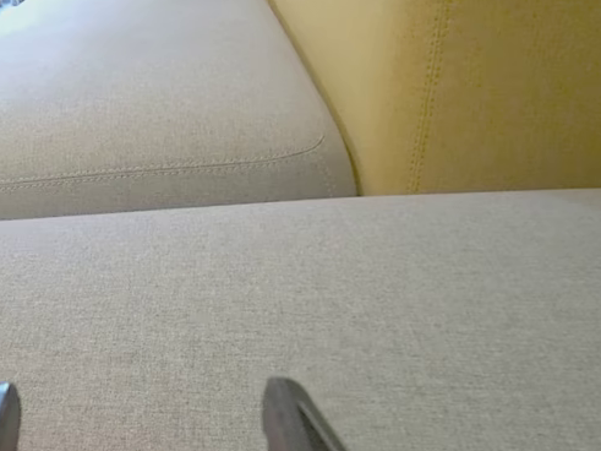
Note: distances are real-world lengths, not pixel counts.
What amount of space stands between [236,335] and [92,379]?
0.239 ft

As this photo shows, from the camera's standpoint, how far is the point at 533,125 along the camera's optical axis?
0.577 metres

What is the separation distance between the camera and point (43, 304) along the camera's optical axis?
306 millimetres

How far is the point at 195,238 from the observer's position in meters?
0.385

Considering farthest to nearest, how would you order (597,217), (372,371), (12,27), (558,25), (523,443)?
(12,27)
(558,25)
(597,217)
(372,371)
(523,443)

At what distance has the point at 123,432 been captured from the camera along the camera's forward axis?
0.230 m

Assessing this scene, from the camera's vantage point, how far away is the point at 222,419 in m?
0.240

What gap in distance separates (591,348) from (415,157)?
12.78 inches

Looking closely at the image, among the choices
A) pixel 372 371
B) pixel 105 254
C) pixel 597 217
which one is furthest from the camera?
pixel 597 217

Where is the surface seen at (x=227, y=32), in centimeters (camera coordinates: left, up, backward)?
(11.0, 27.5, -94.1)

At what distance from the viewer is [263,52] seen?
34.03 inches

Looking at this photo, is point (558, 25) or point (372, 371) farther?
point (558, 25)

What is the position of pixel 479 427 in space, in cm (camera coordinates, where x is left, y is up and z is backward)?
(-6.9, -7.9, -25.0)

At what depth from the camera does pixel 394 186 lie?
0.627m

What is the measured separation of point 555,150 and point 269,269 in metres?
0.337

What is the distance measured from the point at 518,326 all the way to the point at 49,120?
0.524 m

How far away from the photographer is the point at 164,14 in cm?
104.7

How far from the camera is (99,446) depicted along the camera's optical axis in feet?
0.730

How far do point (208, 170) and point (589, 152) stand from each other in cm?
32.0

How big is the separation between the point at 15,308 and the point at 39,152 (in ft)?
1.118

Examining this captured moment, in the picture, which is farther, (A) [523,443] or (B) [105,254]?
(B) [105,254]

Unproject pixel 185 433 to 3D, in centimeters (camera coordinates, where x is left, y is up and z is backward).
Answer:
(4.4, -8.3, -23.2)

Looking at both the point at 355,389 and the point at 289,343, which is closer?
the point at 355,389
